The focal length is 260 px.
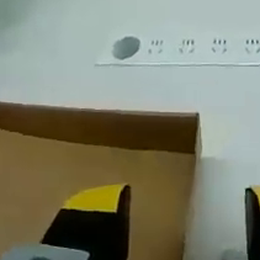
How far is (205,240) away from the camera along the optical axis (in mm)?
219

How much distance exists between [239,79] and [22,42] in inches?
16.16

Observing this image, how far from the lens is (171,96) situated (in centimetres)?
29.9

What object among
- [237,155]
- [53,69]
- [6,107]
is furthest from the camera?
[53,69]

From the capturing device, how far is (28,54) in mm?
438

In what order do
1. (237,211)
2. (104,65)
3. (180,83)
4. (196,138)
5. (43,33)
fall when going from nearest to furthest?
(196,138) → (237,211) → (180,83) → (104,65) → (43,33)

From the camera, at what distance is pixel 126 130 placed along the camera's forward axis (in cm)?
22.1

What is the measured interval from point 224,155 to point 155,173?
0.257 feet

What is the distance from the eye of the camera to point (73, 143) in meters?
0.26

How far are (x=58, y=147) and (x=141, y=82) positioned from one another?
0.441 feet

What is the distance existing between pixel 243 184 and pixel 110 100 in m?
0.19

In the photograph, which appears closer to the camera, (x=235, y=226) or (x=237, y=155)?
(x=235, y=226)

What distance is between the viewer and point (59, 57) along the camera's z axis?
0.40 m

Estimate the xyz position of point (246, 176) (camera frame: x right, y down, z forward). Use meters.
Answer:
(0.108, 0.049, 0.231)

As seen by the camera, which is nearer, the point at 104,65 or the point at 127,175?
the point at 127,175

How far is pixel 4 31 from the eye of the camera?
20.61 inches

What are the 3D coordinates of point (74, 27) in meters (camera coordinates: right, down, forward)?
(-0.104, -0.175, 0.429)

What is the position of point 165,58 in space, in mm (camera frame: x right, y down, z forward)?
(46, -93, 328)

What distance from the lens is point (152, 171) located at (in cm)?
21.9

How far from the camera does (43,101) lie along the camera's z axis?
369mm

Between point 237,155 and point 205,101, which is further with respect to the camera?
point 205,101

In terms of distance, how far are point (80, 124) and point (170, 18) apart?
9.05 inches

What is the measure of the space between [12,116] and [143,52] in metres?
0.19
